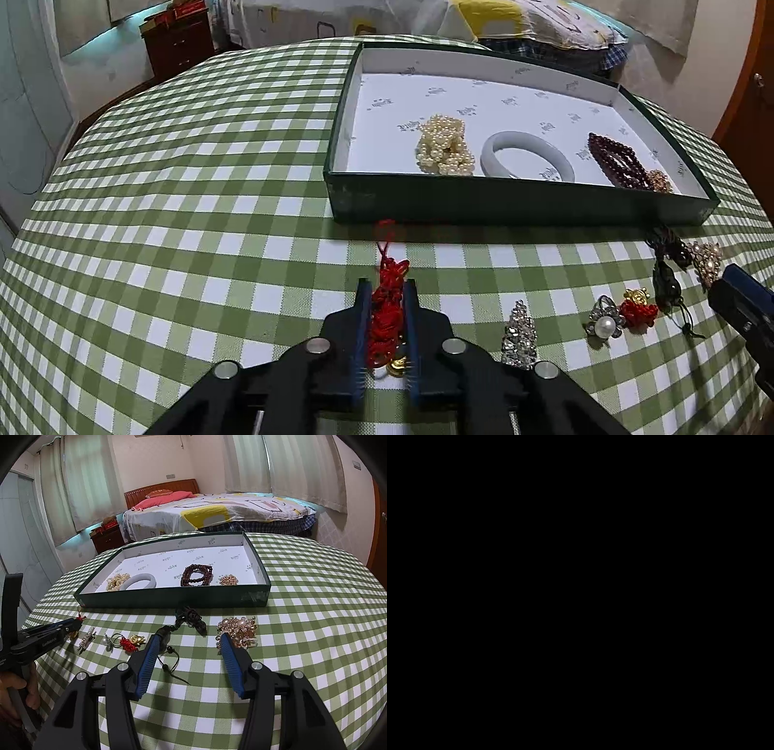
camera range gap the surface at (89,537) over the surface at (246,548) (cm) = 158.4
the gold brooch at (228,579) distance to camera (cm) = 21.2
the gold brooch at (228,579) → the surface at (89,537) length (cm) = 255.9
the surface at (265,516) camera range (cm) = 64.1
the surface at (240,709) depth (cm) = 9.2
